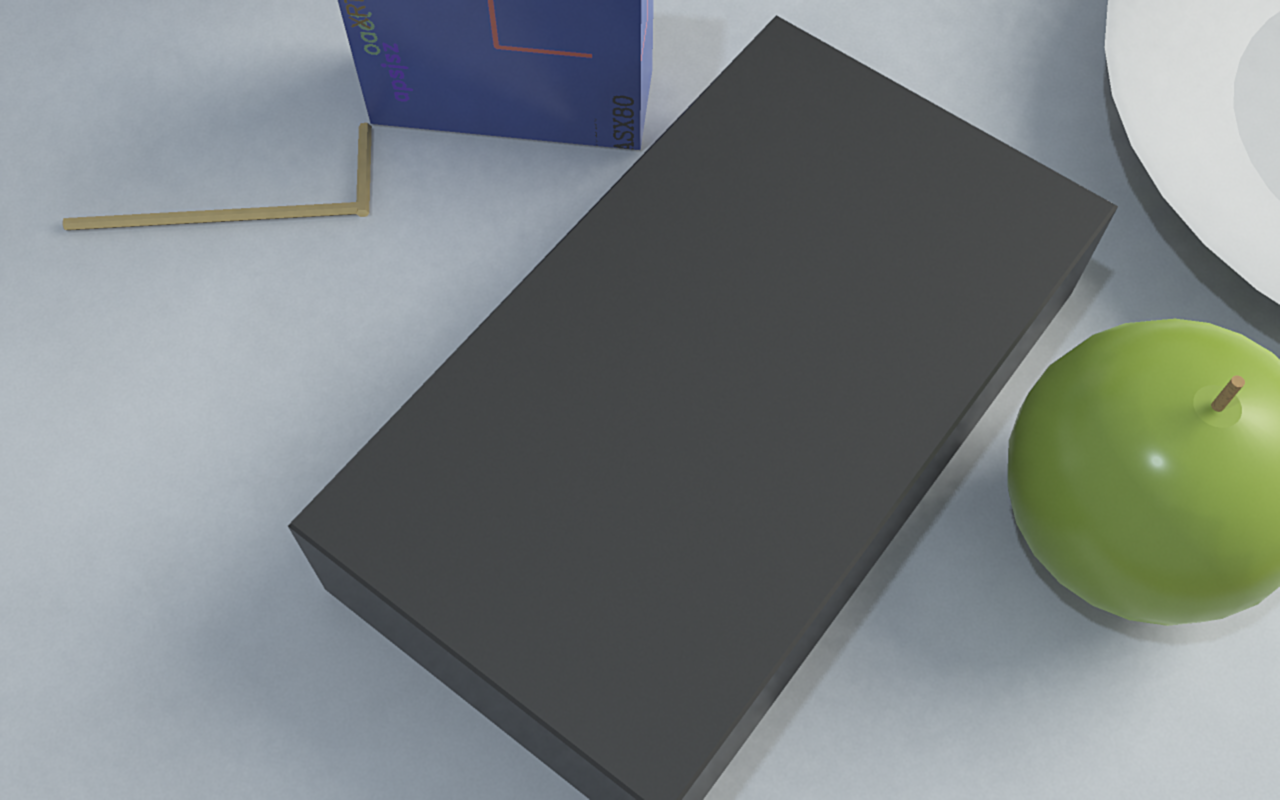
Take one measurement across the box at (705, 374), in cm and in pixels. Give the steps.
Real size ≈ 17.5 cm
Edge pixels: (467, 701), (912, 91)
Size in pixels = √((912 − 467)² + (701 − 91)²) = 755 px
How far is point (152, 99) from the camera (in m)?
0.37
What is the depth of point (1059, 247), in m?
0.30
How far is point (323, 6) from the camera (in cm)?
39.0
